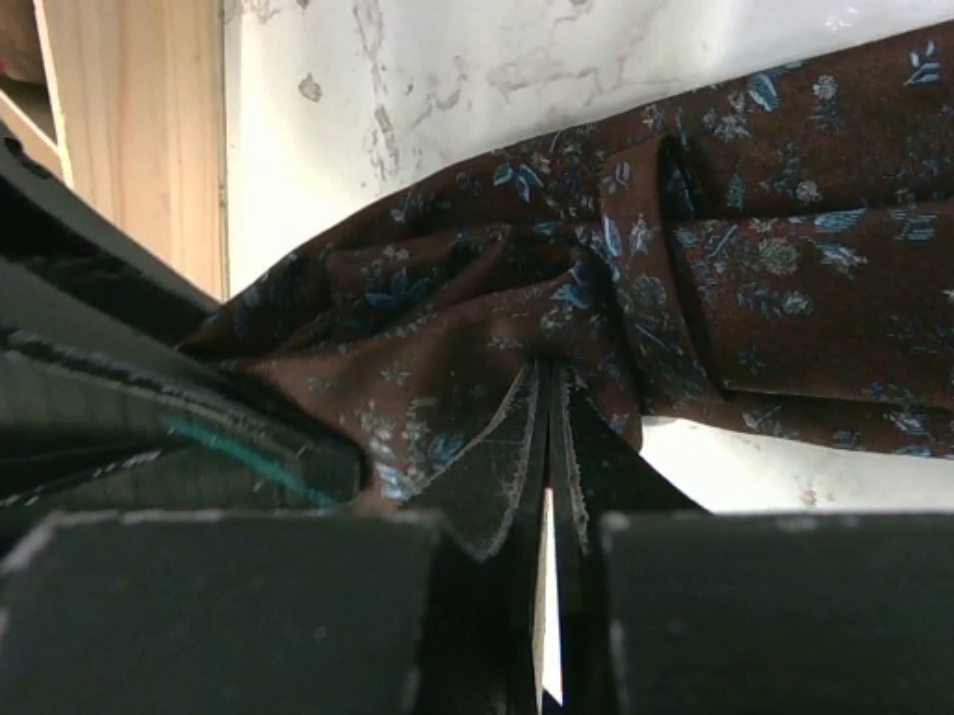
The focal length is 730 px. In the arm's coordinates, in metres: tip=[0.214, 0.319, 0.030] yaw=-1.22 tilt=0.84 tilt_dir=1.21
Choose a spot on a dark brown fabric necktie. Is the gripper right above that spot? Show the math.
Dark brown fabric necktie: at (884, 246)
Going straight down, the gripper lands at: (610, 349)
Offset right in the image ≈ 0.059 m
Offset up in the image ≈ 0.039 m
Image right, in the arm's axes = (cos(yaw), sin(yaw)) = (cos(-1.22), sin(-1.22)) = (0.344, -0.939)
Image up, in the arm's axes = (-sin(yaw), cos(yaw)) = (0.939, 0.344)
Move = offset right * image right + offset up * image up = 0.059 * (0.344, -0.939) + 0.039 * (0.939, 0.344) = (0.057, -0.042) m
New position = tip + move = (0.214, 0.319) + (0.057, -0.042) = (0.271, 0.277) m
Distance to move = sqrt(0.057^2 + (-0.042)^2) = 0.071 m
Lined up (within 0.02 m)? 0.071 >= 0.02, so no
